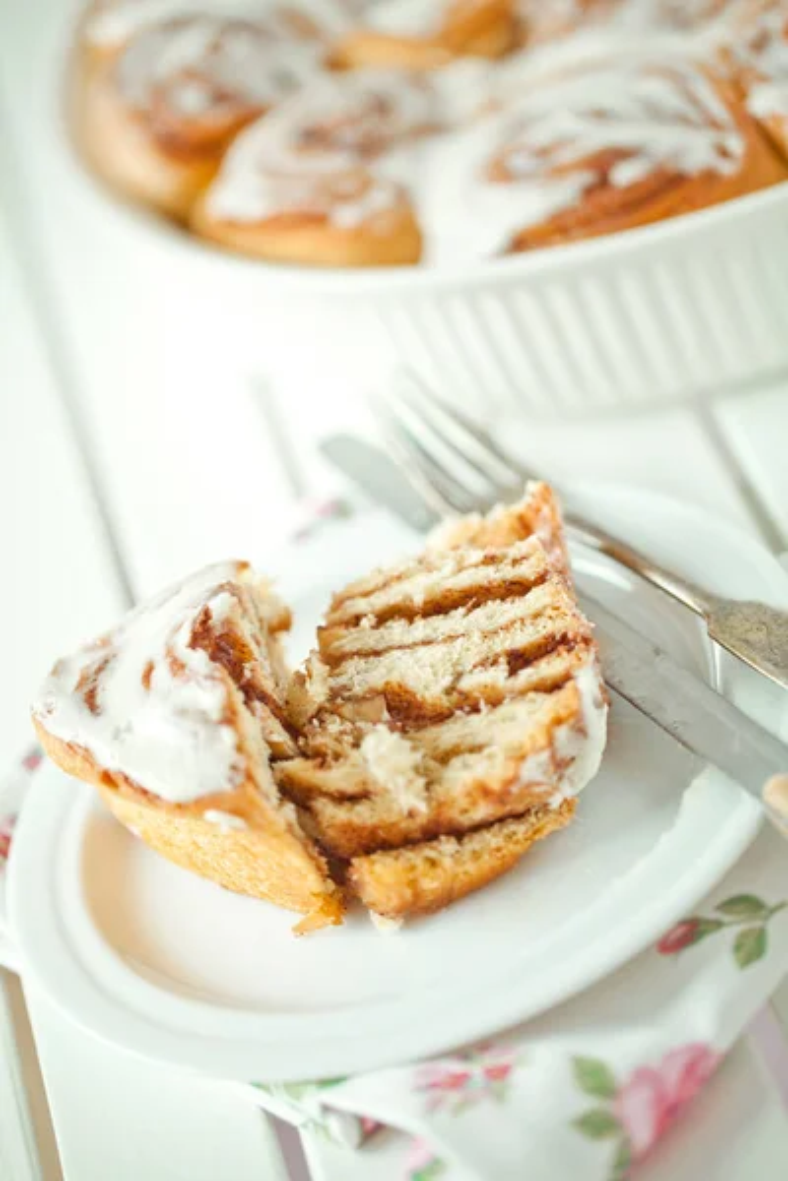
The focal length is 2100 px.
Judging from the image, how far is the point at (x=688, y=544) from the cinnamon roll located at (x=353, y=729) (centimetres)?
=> 10.6 cm.
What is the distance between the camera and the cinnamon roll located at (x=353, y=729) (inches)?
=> 19.2 in.
